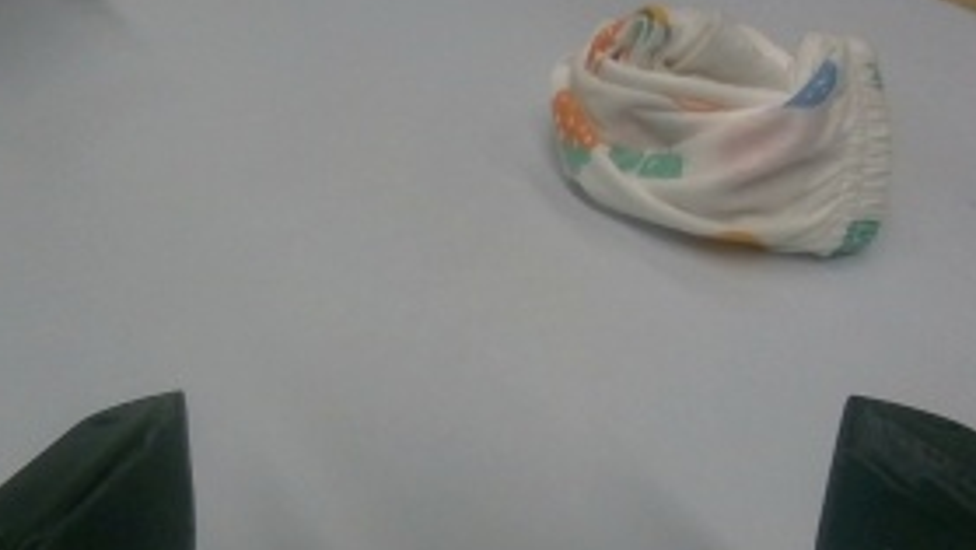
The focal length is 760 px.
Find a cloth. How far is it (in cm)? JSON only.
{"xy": [722, 134], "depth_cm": 21.6}
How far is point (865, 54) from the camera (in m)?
0.234
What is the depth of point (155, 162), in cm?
24.3
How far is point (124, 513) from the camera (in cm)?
7.5
